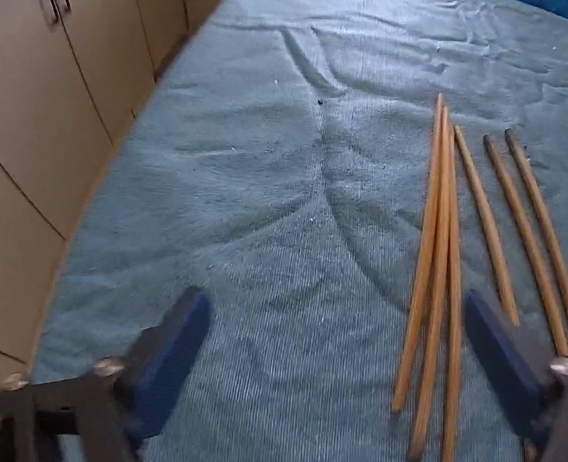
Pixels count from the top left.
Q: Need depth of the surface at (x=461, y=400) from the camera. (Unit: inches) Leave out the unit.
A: 6.1
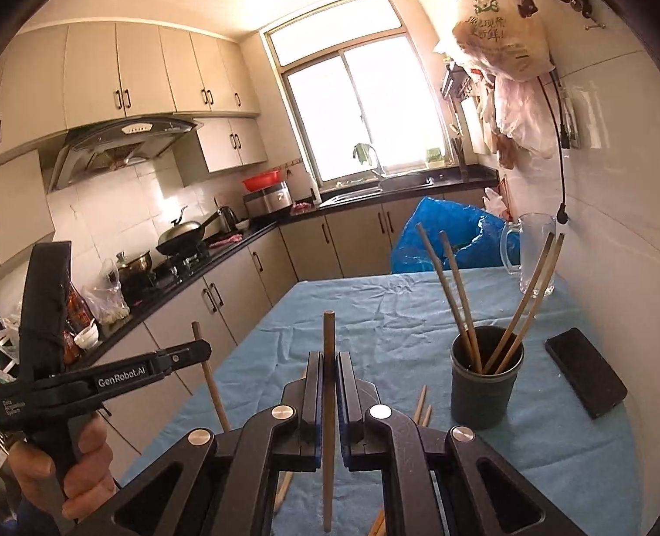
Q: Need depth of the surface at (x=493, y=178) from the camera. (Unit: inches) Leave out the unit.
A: 47.6
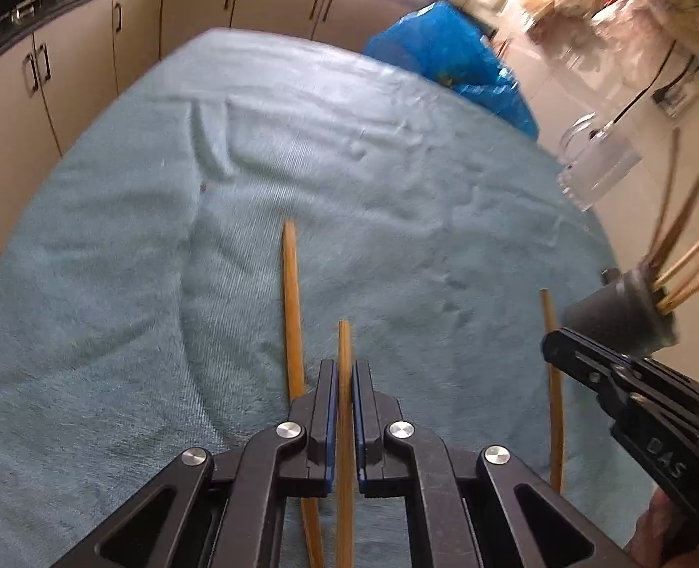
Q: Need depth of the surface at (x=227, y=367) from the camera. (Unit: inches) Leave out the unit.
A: 5.2
